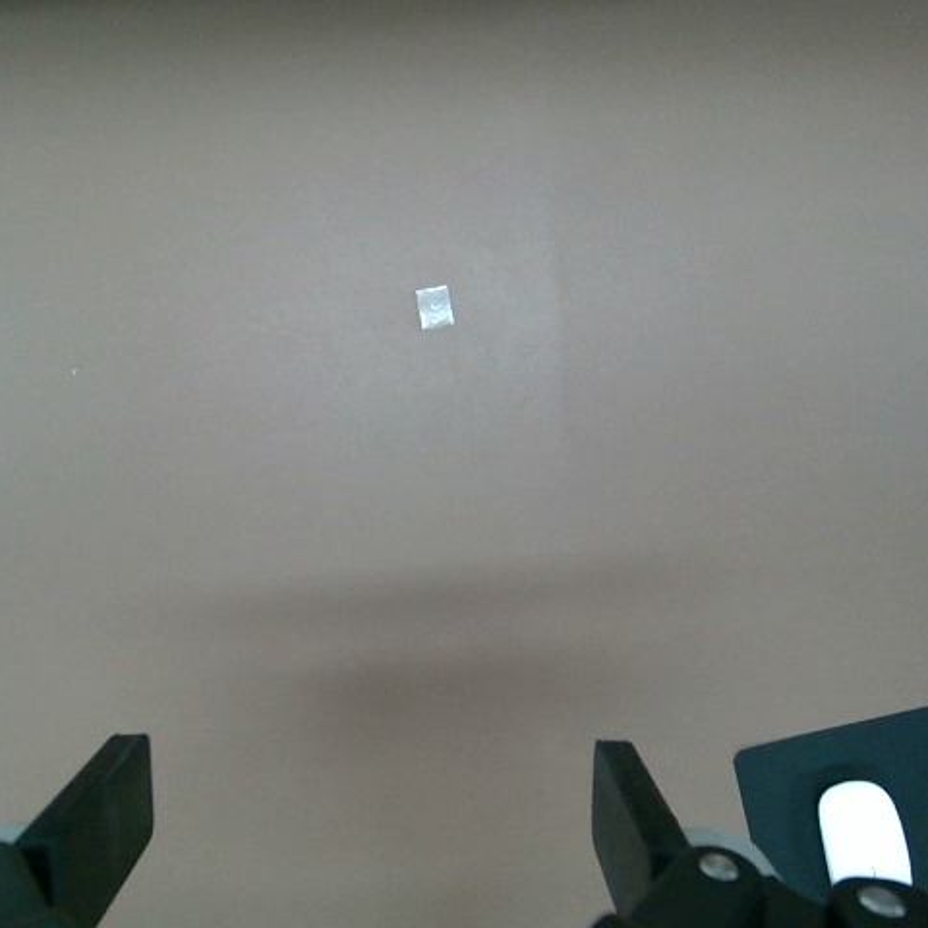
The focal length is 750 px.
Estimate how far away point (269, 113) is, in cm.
55.1
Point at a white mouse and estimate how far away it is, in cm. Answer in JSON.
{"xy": [861, 822], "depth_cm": 55.5}
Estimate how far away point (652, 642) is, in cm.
56.8
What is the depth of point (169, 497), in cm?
57.3
